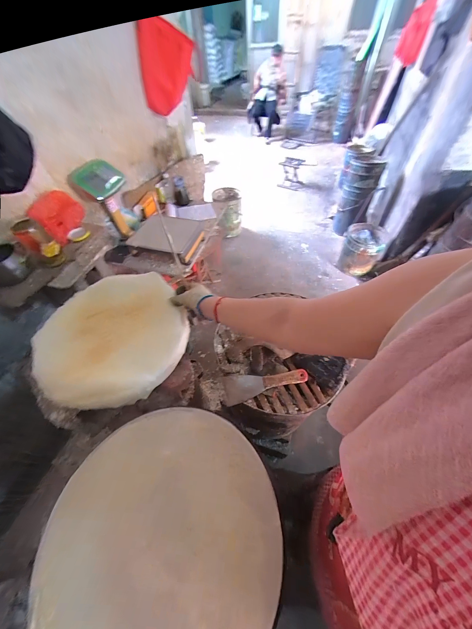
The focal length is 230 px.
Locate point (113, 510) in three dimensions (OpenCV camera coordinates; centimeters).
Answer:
(-20.0, 32.0, 36.8)

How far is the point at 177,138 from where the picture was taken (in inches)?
79.49

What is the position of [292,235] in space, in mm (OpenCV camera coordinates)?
(643, -892, 2568)

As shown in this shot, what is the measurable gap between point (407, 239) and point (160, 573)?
230.8 cm

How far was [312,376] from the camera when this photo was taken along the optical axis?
611 mm

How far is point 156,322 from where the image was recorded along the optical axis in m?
0.629

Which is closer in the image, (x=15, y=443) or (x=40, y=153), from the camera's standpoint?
(x=40, y=153)

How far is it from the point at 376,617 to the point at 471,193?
2.343 metres

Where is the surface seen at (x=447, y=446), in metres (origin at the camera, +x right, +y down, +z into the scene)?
(0.131, 0.082, 0.140)

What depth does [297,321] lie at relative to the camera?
14.76 inches

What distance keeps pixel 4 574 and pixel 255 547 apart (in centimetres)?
148.0

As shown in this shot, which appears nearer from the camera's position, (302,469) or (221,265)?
(302,469)

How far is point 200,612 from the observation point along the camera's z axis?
312 millimetres

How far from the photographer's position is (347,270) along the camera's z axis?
2033 mm

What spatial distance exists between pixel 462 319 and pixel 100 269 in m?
1.614

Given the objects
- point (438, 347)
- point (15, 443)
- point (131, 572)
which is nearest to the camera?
point (438, 347)

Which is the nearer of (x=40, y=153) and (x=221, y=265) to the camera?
(x=40, y=153)

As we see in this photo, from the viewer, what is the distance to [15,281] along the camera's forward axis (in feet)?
2.875

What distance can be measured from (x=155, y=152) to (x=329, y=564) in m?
2.164

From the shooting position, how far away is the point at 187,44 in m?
1.191

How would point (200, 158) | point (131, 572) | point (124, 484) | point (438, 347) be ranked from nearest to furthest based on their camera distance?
point (438, 347) < point (131, 572) < point (124, 484) < point (200, 158)

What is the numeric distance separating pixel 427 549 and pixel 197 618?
1.125 ft

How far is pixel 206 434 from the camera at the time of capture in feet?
1.486
